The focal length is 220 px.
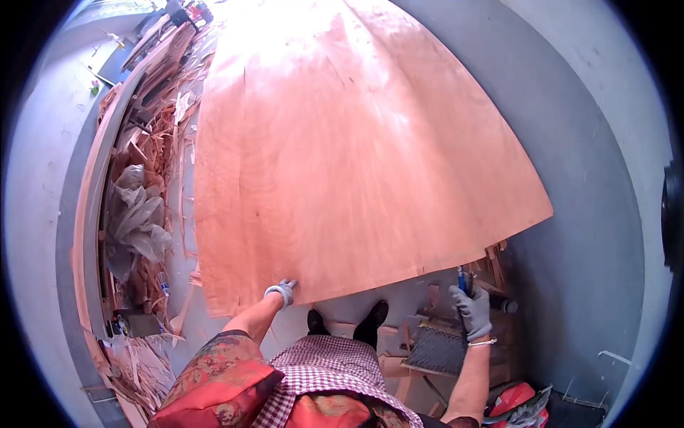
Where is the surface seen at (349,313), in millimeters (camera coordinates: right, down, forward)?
(28, 528, 1116)

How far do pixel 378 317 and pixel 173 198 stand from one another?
190.1cm

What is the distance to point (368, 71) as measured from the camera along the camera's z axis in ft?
2.178

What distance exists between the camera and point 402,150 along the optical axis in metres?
0.594

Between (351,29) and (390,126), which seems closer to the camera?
(390,126)

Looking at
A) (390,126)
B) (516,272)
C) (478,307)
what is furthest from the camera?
(516,272)

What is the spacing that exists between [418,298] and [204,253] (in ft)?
3.522

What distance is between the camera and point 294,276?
69.0cm

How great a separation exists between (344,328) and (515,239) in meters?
1.000

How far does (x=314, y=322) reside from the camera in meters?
1.109

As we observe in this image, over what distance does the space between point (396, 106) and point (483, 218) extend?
1.480 ft

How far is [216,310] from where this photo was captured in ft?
2.221

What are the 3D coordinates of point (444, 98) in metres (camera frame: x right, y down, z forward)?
(0.391, -0.460, 0.710)

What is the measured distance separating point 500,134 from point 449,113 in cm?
22.9

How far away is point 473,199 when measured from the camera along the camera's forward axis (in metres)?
0.635

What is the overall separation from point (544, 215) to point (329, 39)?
3.903ft

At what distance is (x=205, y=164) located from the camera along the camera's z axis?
804mm

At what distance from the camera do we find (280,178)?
74.3 cm

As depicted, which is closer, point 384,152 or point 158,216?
point 384,152

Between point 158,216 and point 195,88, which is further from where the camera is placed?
point 195,88

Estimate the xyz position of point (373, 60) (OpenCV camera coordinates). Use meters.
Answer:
(0.101, -0.538, 0.620)

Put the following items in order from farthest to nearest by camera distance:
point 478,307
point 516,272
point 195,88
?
point 195,88 > point 516,272 > point 478,307

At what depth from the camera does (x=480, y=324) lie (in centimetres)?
32.9
